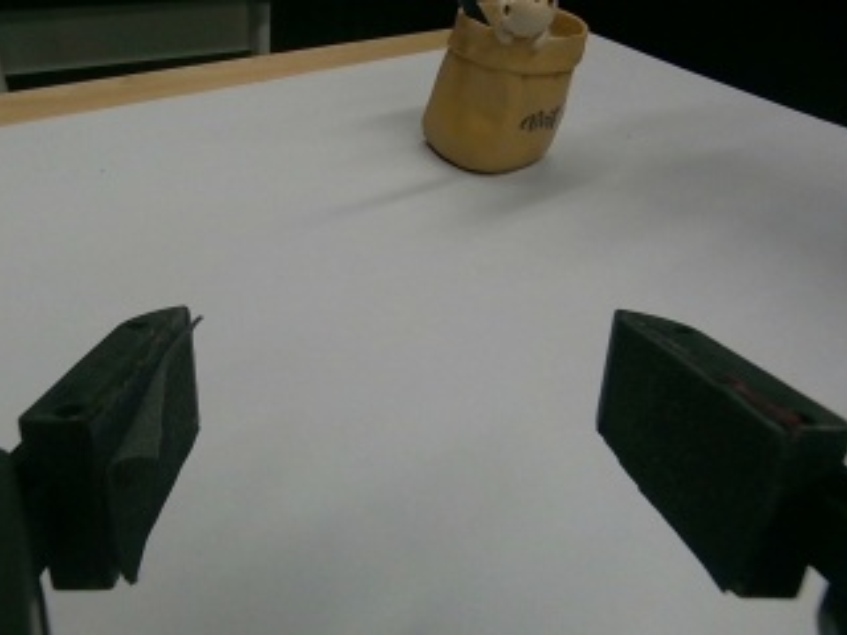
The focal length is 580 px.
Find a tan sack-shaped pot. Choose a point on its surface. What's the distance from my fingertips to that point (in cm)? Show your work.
Where the fingertips would meet: pixel (390, 356), depth ≈ 11.4 cm
Tan sack-shaped pot: pixel (498, 93), depth ≈ 31.3 cm
Forward = object depth − fingertip depth = 31.3 − 11.4 = 19.9 cm
Right of the fingertips ≈ 7.6 cm
Down from the fingertips ≈ -13.0 cm
Distance = √(forward² + right² + down²) = √(19.9² + 7.6² + (-13.0)²) = 25.0 cm
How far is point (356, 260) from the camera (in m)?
0.271
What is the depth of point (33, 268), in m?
0.244
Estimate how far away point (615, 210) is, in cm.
33.1
